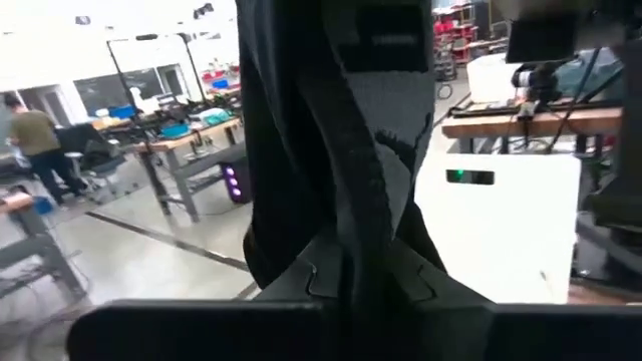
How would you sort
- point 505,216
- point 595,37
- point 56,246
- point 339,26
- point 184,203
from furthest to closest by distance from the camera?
point 184,203
point 56,246
point 505,216
point 595,37
point 339,26

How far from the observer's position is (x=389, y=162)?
0.283 feet

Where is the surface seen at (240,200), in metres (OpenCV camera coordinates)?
(-0.902, 0.186, 3.533)

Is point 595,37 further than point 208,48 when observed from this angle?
No

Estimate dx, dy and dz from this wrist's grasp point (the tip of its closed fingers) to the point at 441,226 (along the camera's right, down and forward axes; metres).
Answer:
(0.211, 0.062, 0.496)

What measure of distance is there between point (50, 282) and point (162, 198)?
1.268 m

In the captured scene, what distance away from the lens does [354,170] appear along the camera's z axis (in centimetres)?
7.5

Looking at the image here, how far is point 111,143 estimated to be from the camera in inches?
151.77

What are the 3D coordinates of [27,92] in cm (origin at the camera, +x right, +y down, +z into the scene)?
(-336.6, -102.7, 365.9)

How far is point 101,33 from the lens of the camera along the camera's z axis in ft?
12.476

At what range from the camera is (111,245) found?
10.399ft

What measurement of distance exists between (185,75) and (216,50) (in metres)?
0.565

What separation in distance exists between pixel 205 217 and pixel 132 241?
706mm

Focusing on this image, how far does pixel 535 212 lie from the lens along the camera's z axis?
0.502 m

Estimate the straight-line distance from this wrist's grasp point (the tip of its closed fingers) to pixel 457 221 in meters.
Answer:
0.536

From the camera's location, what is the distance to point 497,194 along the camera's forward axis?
0.544m

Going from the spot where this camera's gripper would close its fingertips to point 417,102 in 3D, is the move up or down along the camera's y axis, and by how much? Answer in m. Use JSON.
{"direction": "up", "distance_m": 0.041}

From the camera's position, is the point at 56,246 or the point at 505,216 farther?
the point at 56,246

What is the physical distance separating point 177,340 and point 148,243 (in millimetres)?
3508

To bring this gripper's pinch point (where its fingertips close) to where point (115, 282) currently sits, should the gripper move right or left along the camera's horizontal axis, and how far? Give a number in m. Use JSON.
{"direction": "left", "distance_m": 1.653}

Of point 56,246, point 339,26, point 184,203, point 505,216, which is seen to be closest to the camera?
point 339,26

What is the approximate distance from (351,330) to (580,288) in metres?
0.592

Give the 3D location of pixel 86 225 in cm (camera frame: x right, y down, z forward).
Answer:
(-274.4, 48.9, 373.0)

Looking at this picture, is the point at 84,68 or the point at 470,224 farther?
the point at 84,68

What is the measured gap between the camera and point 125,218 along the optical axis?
12.195ft

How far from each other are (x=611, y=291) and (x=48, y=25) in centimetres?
505.0

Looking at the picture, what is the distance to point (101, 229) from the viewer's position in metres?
3.538
